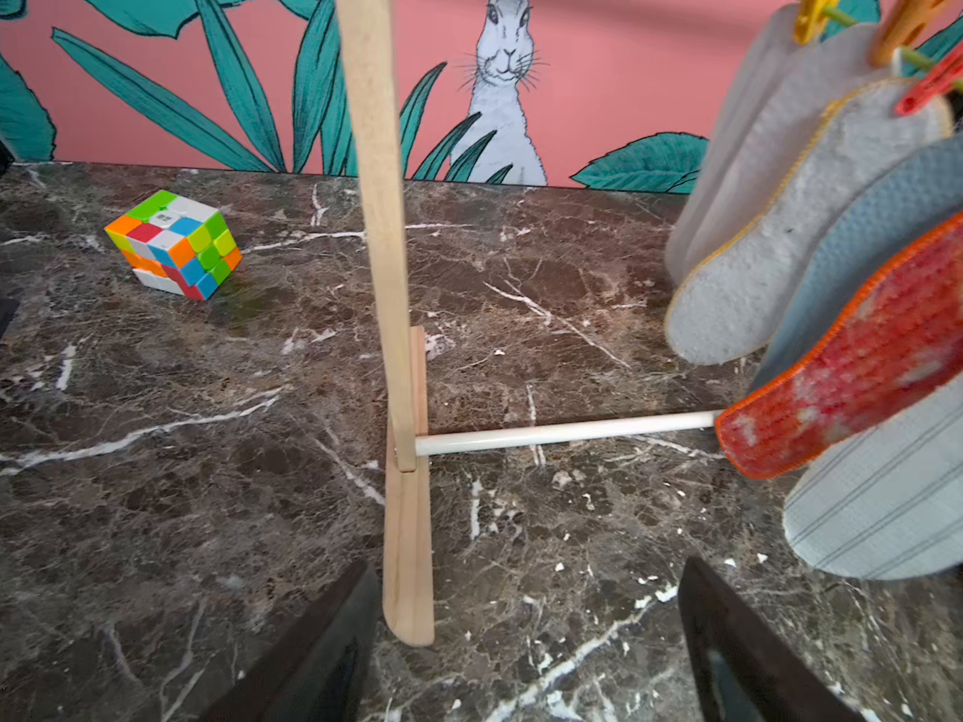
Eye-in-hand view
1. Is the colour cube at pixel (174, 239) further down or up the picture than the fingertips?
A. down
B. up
B
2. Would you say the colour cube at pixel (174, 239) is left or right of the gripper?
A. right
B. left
B
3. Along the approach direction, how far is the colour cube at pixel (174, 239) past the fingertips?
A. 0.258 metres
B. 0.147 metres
A
